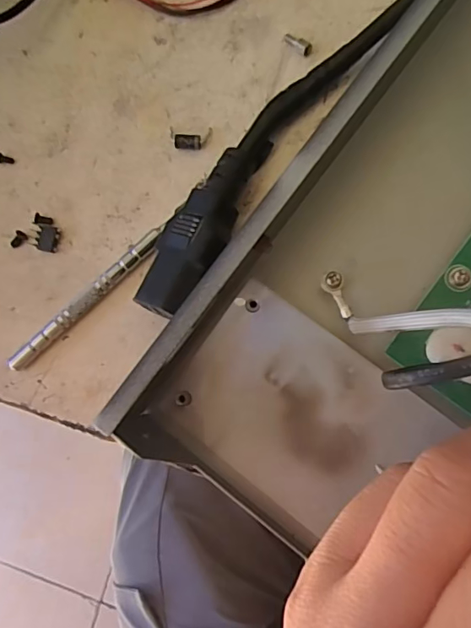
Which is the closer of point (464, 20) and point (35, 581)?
point (464, 20)

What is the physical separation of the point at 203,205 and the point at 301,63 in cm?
7.0

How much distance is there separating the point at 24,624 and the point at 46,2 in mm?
1023

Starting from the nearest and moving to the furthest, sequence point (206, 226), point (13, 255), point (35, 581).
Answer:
1. point (206, 226)
2. point (13, 255)
3. point (35, 581)

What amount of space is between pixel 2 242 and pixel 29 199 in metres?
0.019

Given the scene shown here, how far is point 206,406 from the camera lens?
165 mm

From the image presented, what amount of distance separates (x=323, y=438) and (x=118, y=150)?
0.127 metres

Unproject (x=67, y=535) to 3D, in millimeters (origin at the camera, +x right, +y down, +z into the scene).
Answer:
(-318, 419, 921)

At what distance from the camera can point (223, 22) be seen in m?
0.185

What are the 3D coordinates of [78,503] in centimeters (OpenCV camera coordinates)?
(-30.2, 36.5, 93.9)

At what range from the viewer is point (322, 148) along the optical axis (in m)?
0.132

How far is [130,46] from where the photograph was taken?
187 mm

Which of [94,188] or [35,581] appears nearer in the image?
[94,188]

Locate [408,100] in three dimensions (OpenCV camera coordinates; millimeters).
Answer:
(62, -76, 175)

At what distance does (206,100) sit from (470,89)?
95mm

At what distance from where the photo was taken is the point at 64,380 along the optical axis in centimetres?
17.4

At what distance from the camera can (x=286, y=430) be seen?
0.161 m

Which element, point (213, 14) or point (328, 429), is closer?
point (328, 429)

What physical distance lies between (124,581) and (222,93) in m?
0.411

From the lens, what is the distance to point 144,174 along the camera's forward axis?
18.0 cm

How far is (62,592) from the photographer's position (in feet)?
2.953

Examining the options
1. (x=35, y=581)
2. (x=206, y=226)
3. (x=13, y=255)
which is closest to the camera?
(x=206, y=226)

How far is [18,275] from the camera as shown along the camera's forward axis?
0.587ft
